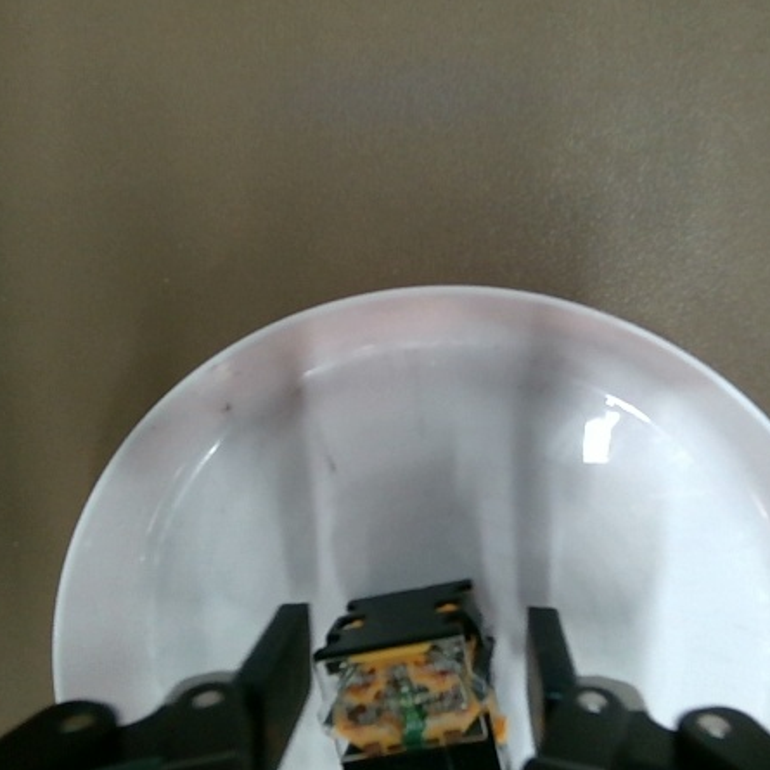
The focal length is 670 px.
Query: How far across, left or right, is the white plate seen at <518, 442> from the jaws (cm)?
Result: About 2.3 cm to the right.
